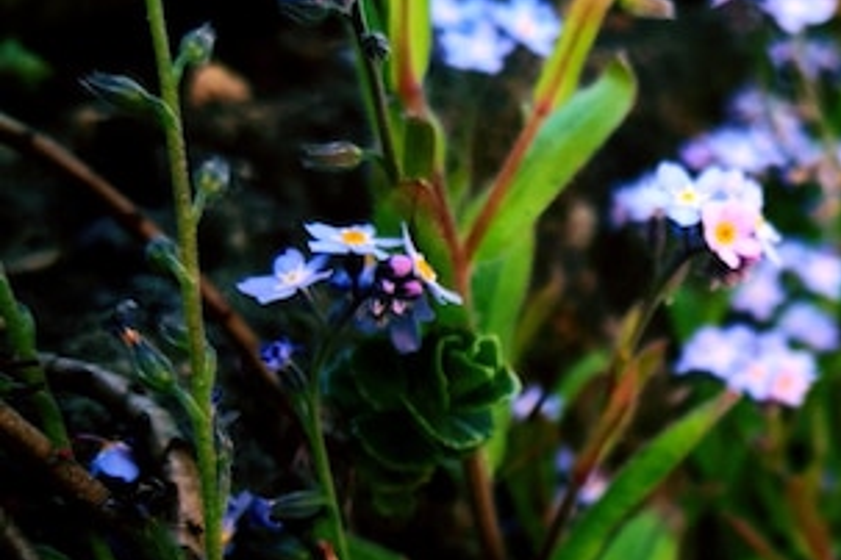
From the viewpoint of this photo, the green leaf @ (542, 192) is 10.7 inches away.
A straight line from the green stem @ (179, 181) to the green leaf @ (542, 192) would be 2.9 inches long.
